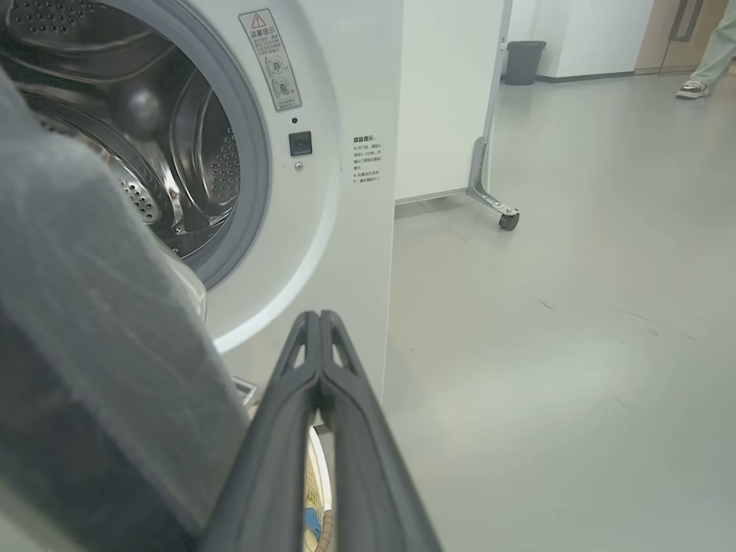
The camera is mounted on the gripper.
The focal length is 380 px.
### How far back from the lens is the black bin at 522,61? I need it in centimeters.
I'd estimate 304.0 centimeters.

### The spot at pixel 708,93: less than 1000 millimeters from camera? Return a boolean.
false

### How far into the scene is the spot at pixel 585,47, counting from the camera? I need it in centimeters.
Approximately 292.9 centimeters.

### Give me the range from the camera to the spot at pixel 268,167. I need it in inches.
Estimated at 13.8 inches.

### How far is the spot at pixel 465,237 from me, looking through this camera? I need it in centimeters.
Somewhere near 111.1 centimeters.

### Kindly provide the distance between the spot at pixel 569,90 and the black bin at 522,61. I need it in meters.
It comes to 0.529 meters.

